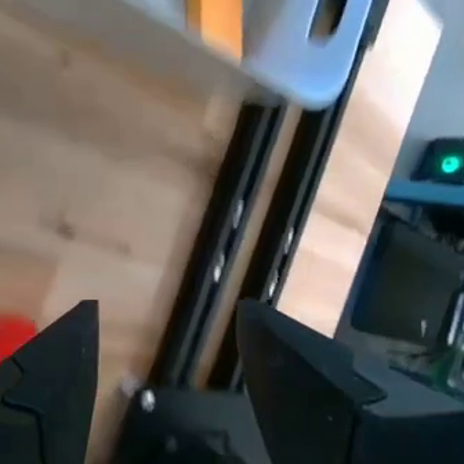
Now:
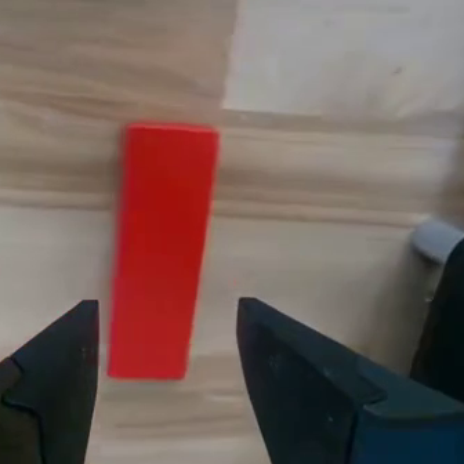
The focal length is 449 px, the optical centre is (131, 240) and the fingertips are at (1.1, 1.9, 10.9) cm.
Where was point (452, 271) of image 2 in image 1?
[132, 403]
